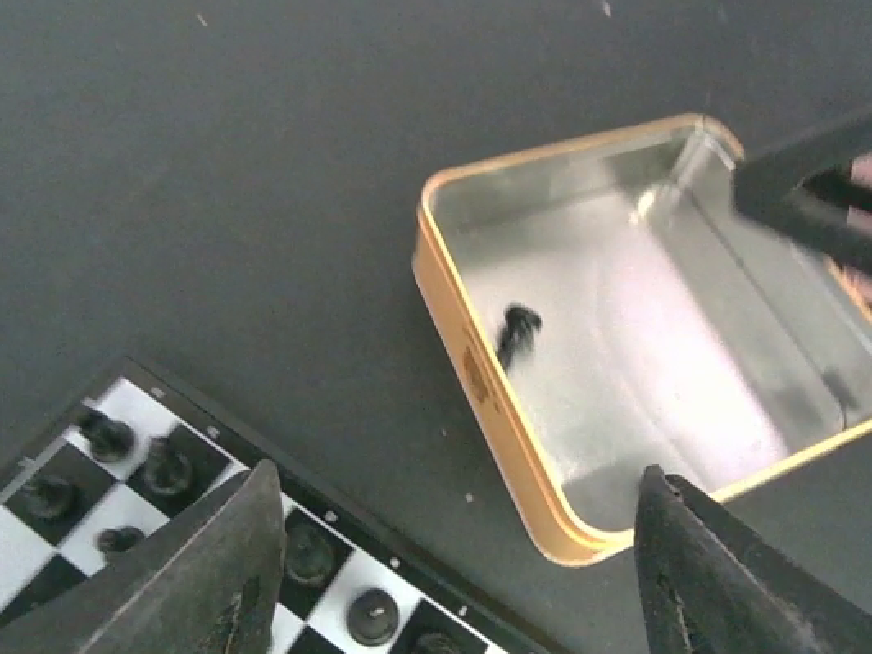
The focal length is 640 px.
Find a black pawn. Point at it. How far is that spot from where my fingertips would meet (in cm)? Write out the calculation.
Where the fingertips would meet: at (462, 507), depth ≈ 9.6 cm
Black pawn: at (169, 469), depth ≈ 26.0 cm
Ahead = object depth − fingertip depth = 26.0 − 9.6 = 16.4 cm
Right of the fingertips ≈ -11.8 cm
Down from the fingertips ≈ 4.2 cm
Distance = √(ahead² + right² + down²) = √(16.4² + (-11.8)² + 4.2²) = 20.6 cm
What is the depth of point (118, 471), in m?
0.260
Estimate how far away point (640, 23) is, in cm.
49.3
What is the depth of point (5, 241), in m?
0.326
